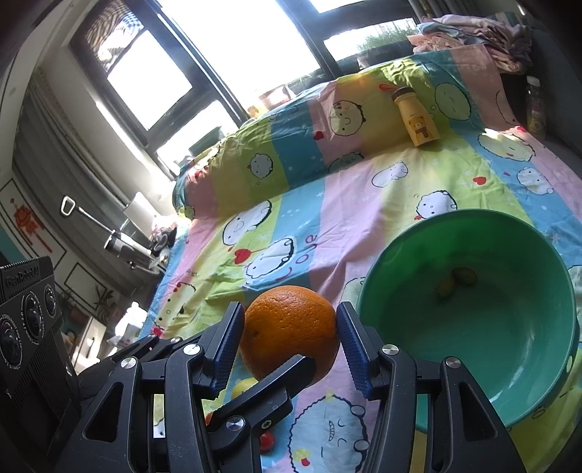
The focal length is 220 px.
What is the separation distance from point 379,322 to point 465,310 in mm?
102

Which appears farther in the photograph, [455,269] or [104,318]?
[104,318]

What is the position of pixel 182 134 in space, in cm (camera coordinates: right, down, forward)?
(-69.0, -74.2, 119.5)

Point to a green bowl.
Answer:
(509, 345)

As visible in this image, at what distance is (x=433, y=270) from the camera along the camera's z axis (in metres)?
0.22

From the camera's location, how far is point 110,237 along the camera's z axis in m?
1.14

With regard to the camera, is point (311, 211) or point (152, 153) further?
point (152, 153)

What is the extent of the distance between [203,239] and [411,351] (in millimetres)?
622

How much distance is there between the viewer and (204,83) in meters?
0.92

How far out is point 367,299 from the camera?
0.19 meters

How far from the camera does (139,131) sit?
1103 millimetres

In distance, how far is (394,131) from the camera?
1.466ft

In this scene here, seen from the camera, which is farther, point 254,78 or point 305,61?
point 254,78

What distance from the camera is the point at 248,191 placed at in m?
0.66

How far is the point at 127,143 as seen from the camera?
1.07 meters

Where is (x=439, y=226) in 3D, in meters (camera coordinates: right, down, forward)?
(0.156, -0.023, 0.195)

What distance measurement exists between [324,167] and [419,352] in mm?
501

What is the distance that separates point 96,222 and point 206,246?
1.15m
